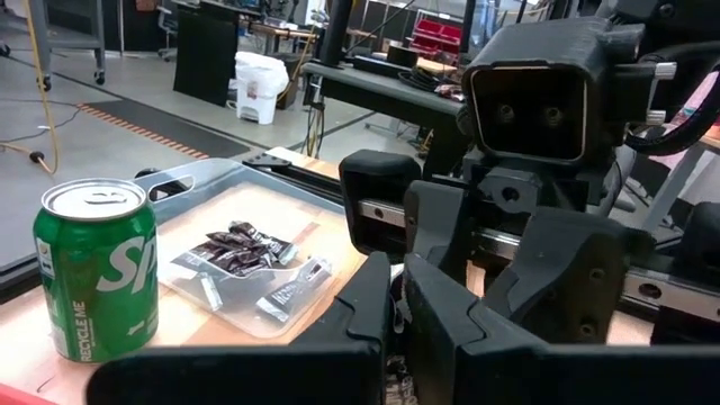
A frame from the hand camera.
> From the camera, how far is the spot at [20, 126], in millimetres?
Maybe 2341 millimetres.
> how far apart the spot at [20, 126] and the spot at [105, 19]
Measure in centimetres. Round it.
Close to 242 centimetres.
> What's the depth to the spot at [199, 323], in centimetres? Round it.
About 31 centimetres from the camera.
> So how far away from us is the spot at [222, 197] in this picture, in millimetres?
511 millimetres or so.
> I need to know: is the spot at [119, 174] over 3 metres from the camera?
Nope.
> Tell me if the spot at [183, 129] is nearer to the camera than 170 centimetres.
Nope.
